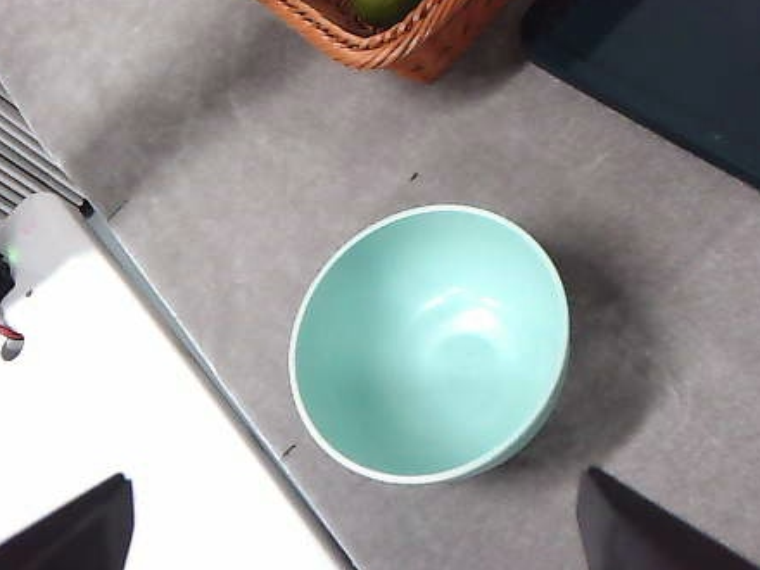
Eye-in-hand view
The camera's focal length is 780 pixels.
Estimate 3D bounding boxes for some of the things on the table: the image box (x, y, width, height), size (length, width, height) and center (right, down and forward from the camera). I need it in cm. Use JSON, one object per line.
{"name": "mint green bowl", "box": [290, 206, 280, 278], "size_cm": [11.5, 11.5, 5.2], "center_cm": [2.6, 3.1, 34.1]}

